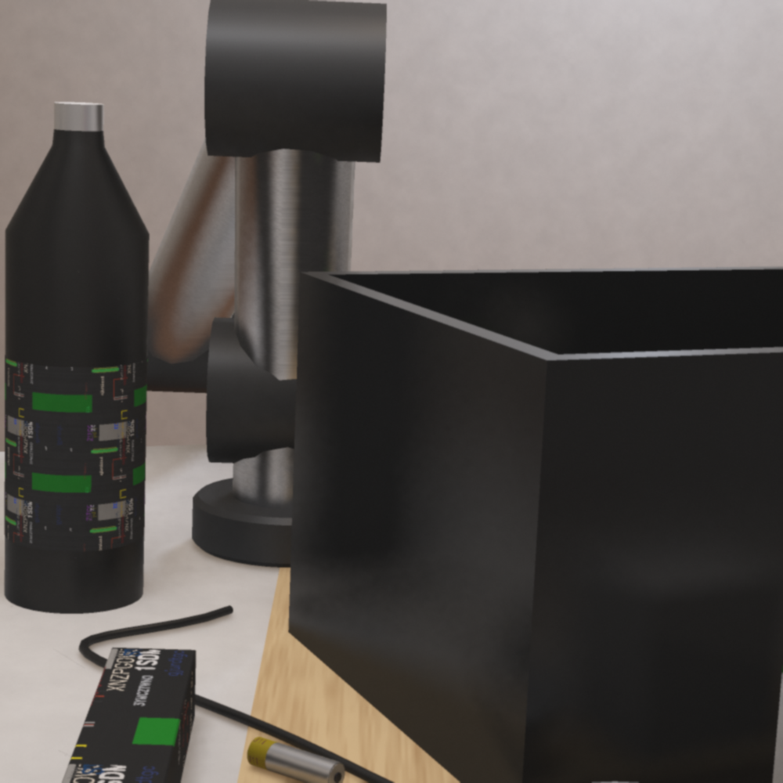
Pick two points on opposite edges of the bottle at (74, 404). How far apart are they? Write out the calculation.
Physical size ≈ 31.3 cm
Opposite edges: (71, 613), (79, 103)
Size in pixels = √((79 − 71)² + (613 − 103)²) = 510 px
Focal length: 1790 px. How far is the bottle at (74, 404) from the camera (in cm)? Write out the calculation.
Depth = focal length × physical size ÷ size in pixels = 1790 × 31.3 ÷ 510 = 109.9 cm
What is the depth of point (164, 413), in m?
4.68
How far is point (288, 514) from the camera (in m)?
1.23
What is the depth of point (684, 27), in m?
4.34
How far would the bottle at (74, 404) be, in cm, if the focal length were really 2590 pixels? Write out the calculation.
Depth = focal length × physical size ÷ size in pixels = 2590 × 31.3 ÷ 510 = 159.0 cm
